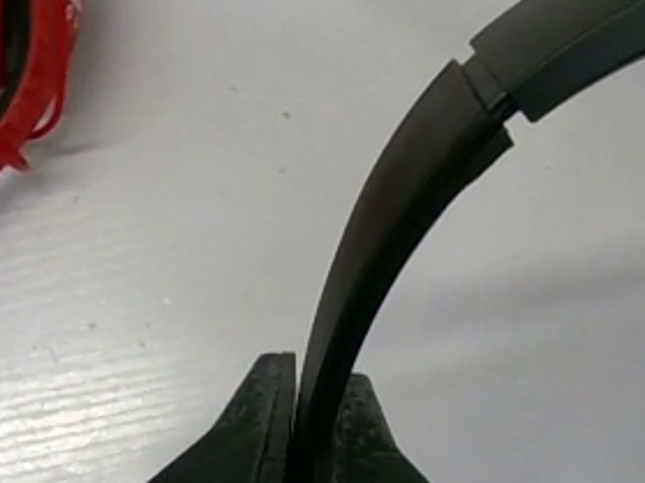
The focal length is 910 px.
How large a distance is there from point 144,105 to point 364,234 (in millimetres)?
270

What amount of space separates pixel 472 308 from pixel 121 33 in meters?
0.176

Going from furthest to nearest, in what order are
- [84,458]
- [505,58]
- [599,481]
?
[599,481] > [84,458] > [505,58]

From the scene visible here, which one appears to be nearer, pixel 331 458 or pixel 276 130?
pixel 331 458

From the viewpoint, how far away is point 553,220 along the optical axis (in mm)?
373

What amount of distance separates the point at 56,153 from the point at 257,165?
0.076 meters

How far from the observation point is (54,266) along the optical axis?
34.0 cm

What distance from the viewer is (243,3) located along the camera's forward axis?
0.373m

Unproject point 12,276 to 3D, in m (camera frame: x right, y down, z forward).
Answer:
(-0.114, 0.013, 0.337)

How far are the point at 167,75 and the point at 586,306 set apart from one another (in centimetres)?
19.2

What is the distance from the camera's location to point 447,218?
36.7cm

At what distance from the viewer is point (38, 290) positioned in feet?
1.107

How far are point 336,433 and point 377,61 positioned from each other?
11.32 inches

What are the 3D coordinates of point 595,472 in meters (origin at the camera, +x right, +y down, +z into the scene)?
(0.109, 0.092, 0.354)

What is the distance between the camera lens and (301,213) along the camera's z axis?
35.8 cm

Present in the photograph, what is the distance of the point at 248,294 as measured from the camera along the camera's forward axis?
0.348 metres

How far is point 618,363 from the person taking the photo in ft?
1.196

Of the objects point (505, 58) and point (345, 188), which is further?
point (345, 188)

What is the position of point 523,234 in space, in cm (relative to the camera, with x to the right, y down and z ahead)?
(8.3, -0.3, 37.0)

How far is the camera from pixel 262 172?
359 millimetres

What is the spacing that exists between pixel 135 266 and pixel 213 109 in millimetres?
70

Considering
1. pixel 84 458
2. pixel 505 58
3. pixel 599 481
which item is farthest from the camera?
pixel 599 481
